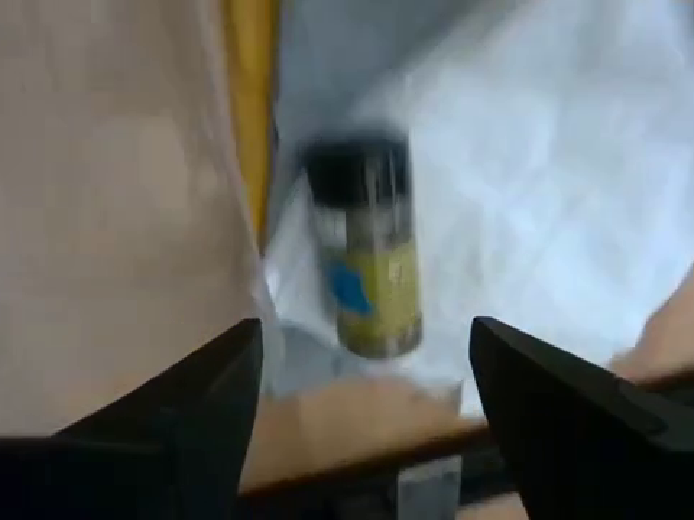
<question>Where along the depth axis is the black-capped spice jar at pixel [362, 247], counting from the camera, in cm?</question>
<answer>roughly 20.4 cm</answer>
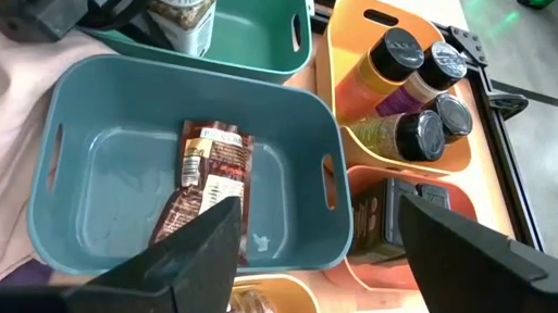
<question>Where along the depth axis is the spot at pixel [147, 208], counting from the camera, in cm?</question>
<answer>roughly 28.8 cm</answer>
